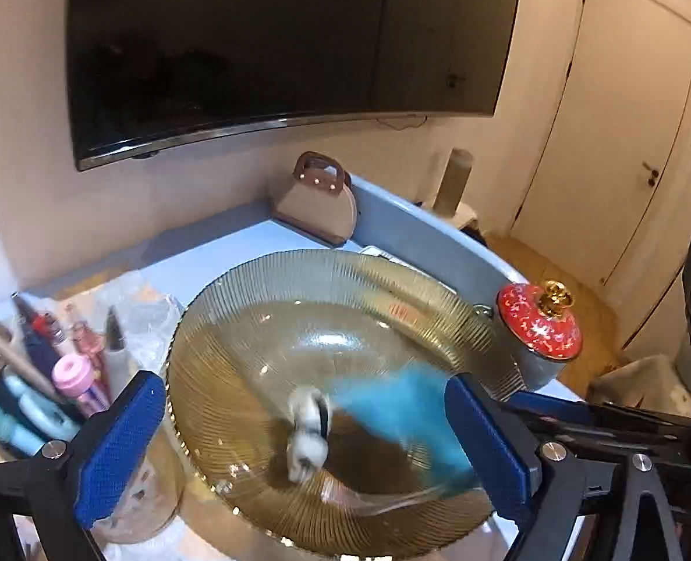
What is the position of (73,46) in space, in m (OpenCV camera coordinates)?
(-0.180, -0.163, 0.152)

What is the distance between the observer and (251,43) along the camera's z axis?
0.859 ft

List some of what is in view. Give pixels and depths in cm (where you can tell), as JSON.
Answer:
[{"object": "dark television", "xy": [283, 14], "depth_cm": 26.4}, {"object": "beige handbag", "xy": [318, 203], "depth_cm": 47.0}, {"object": "small black-and-white soft toy", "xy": [309, 436]}, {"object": "ribbed amber glass bowl", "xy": [248, 328]}]

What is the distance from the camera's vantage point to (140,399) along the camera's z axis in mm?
85

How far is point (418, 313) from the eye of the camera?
38.3 centimetres

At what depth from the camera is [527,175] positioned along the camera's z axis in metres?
2.188

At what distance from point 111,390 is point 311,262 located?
0.793ft

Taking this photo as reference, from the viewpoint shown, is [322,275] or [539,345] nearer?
[539,345]

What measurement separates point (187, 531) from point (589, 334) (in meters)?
2.301

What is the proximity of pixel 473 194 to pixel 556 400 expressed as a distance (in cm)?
144.2

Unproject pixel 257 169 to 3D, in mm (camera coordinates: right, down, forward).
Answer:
(-127, -163, 494)

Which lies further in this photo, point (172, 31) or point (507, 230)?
point (507, 230)

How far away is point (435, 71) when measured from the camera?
1.697 feet

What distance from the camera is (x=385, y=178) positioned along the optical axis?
82.1 cm

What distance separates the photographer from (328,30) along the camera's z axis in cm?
31.4

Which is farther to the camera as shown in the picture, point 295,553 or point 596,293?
point 596,293

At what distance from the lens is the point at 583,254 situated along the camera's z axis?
2.158 m

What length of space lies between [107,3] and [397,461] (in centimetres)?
39.6
